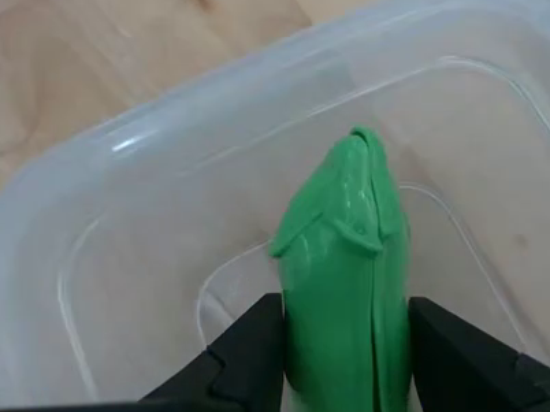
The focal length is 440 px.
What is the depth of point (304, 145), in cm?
12.5
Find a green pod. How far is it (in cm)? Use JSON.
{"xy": [345, 253], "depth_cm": 8.9}
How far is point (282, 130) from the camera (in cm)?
12.6
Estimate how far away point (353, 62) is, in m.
0.128
